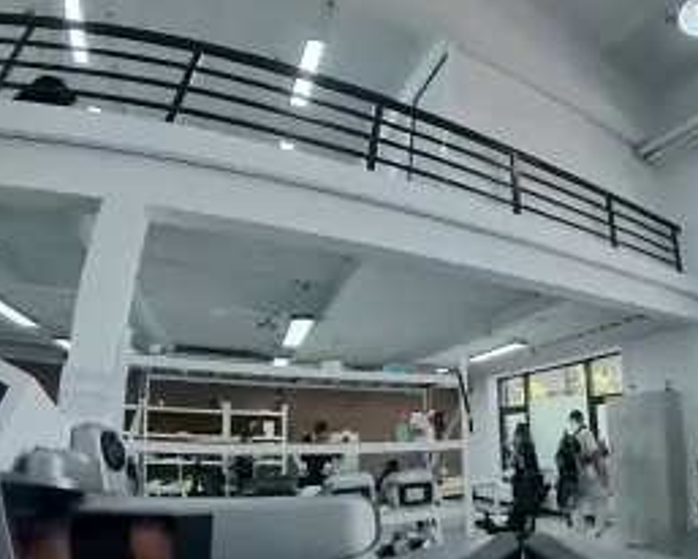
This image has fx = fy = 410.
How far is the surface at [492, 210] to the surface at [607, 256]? About 4.0 feet.
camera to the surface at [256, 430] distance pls I'd estimate 21.9 feet.
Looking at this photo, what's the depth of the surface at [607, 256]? Depth: 10.0 feet.
